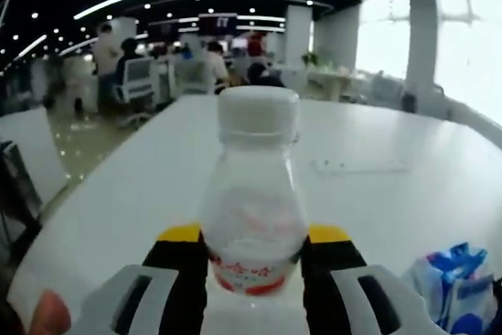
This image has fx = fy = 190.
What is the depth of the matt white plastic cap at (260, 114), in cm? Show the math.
True size ≈ 3.0 cm
Edge pixels: (217, 112), (298, 116)
Size in the image = √((298 − 217)² + (116 − 112)²) = 81 px
Distance from the camera = focal length × true size ÷ size in the image = 190 × 3.0 ÷ 81 = 7.0 cm
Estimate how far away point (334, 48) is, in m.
4.62
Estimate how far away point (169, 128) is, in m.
0.51
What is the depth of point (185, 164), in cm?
35.1
